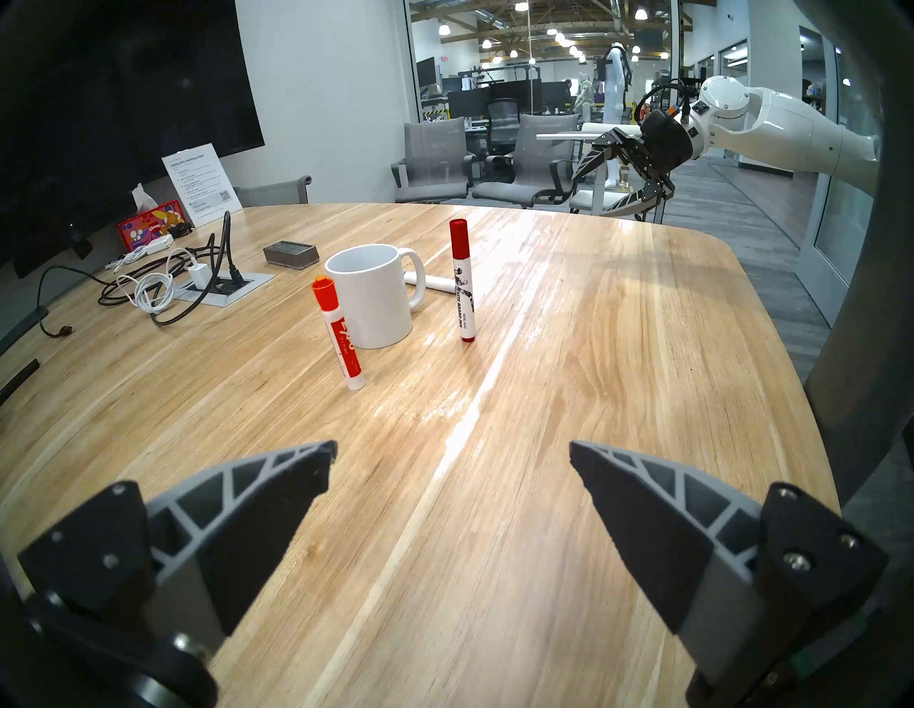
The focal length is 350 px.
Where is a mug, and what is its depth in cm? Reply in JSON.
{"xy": [366, 274], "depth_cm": 34.8}
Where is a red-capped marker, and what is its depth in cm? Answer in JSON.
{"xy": [458, 224], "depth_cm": 31.9}
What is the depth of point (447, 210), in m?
0.871
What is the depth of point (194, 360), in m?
0.420
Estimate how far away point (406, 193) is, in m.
2.379
